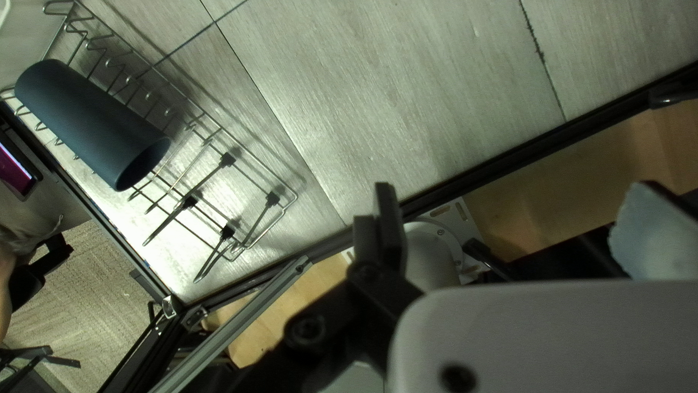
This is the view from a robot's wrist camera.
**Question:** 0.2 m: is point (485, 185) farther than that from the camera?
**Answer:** Yes

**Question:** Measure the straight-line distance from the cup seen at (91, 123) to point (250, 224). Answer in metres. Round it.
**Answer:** 0.23 m

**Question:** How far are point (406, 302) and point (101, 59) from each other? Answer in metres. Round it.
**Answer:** 0.54 m

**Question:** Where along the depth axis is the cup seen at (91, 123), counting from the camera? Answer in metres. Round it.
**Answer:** 0.43 m

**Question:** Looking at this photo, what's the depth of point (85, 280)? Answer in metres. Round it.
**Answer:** 1.82 m

